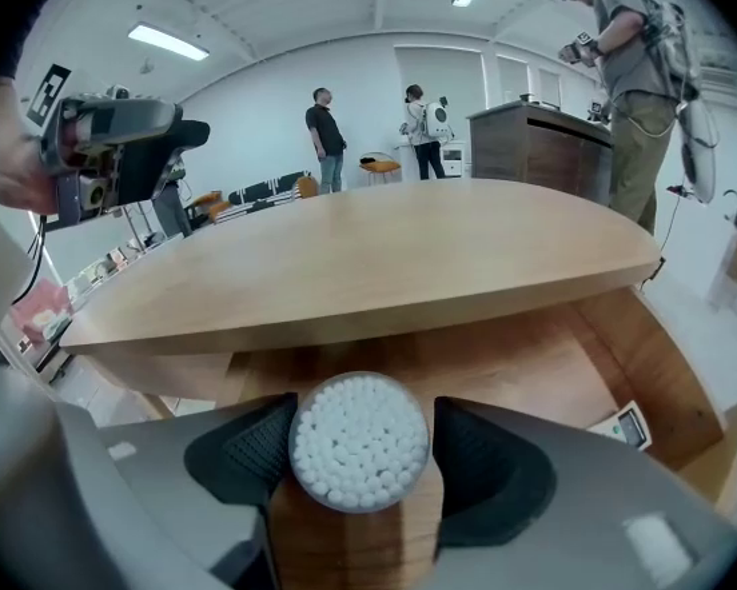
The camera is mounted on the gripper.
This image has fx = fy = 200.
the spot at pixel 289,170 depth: 2.92 m.
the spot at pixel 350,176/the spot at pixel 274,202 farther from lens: The spot at pixel 350,176.
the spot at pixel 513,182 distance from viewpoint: 0.38 m.
